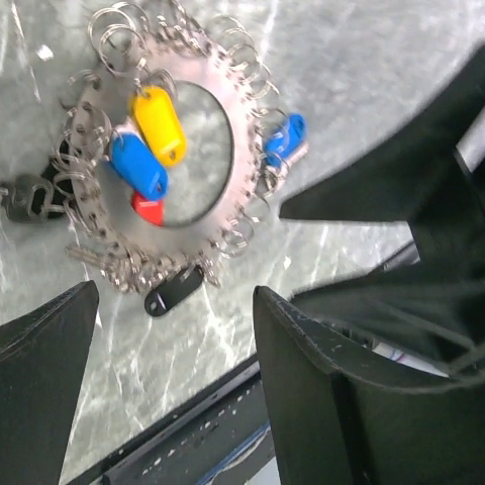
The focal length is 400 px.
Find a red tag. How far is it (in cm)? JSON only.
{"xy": [151, 210], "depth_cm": 23.7}
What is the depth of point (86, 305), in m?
0.14
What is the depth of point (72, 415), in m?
0.12
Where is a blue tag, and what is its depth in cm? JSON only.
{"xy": [137, 165], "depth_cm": 21.3}
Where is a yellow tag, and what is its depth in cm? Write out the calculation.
Position in the image: (160, 123)
Endpoints: (144, 86), (173, 166)
Span in the image = √((173 - 144)² + (166 - 86)²) = 85 px
Actual span ≈ 4.9 cm
Distance from the camera = focal length · actual span / span in the image = 400 · 4.9 / 85 = 23.1 cm
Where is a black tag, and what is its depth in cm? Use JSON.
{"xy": [173, 290], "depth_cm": 26.6}
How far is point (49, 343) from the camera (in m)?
0.10
